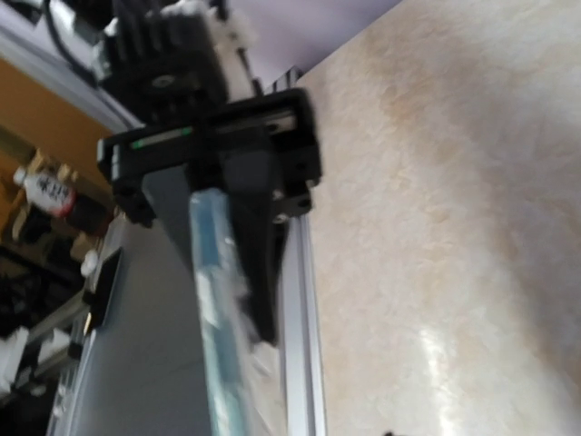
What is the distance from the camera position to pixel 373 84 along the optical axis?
0.565 meters

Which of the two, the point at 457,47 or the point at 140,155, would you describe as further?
the point at 457,47

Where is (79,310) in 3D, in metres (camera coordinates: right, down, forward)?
(-0.391, 0.173, 0.823)

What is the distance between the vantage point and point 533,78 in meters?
0.387

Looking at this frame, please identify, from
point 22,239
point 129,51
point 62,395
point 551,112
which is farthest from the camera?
point 22,239

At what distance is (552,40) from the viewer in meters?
0.391

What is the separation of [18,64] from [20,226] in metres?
2.727

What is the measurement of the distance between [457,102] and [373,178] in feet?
0.380

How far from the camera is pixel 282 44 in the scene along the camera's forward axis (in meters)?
0.719

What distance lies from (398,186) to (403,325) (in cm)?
14.5

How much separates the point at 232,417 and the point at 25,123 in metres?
1.670

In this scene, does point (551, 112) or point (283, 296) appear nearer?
point (551, 112)

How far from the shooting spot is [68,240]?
3377 millimetres

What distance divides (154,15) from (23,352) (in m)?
1.031

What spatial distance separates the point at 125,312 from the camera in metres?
0.710

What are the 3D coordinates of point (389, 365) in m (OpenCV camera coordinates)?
(0.081, 0.115, 0.349)

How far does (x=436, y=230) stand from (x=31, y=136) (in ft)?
5.075

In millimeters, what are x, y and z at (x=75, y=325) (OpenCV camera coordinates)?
(-401, 204, 825)

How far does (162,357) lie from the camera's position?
0.573 metres

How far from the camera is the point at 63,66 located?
70.9cm

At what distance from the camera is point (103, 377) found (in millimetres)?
655

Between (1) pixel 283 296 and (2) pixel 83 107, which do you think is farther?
(2) pixel 83 107

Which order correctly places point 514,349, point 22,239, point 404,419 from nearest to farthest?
point 514,349
point 404,419
point 22,239
